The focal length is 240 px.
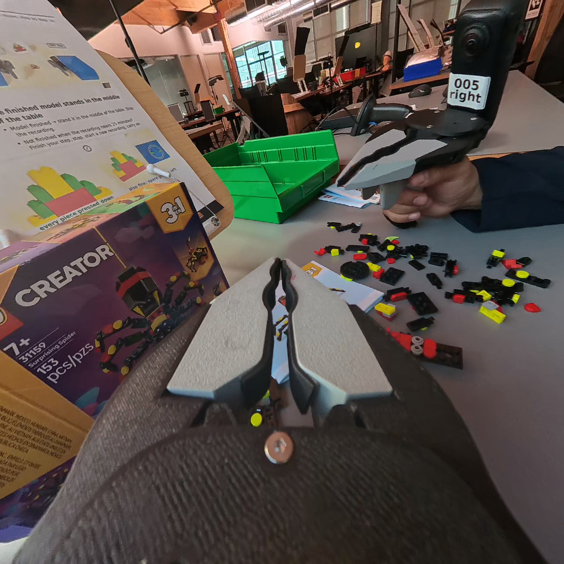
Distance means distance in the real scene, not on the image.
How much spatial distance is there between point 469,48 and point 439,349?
0.260 metres

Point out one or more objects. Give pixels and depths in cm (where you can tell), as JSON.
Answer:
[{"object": "grey bench", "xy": [503, 412], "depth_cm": 14.5}, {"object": "instruction booklet", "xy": [345, 290]}]

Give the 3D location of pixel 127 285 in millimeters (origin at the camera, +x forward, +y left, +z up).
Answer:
(161, 105, -2)

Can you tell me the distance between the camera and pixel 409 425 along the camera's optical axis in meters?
0.057

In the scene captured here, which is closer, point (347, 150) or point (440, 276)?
point (440, 276)

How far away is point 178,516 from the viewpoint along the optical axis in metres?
0.041

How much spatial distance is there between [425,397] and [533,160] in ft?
1.191

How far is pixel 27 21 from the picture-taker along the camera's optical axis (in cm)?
22.9

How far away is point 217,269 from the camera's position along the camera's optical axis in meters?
0.236

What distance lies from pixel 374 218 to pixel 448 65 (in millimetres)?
2758

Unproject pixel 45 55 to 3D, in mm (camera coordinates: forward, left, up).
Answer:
(229, 229, 219)

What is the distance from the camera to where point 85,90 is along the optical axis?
0.802 ft

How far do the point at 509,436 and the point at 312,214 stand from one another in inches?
14.21

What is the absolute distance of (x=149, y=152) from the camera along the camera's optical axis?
0.280 meters

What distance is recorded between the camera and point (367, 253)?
287 mm

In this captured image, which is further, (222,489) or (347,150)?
(347,150)

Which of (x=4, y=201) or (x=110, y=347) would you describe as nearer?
(x=110, y=347)

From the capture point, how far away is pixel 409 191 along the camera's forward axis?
269mm
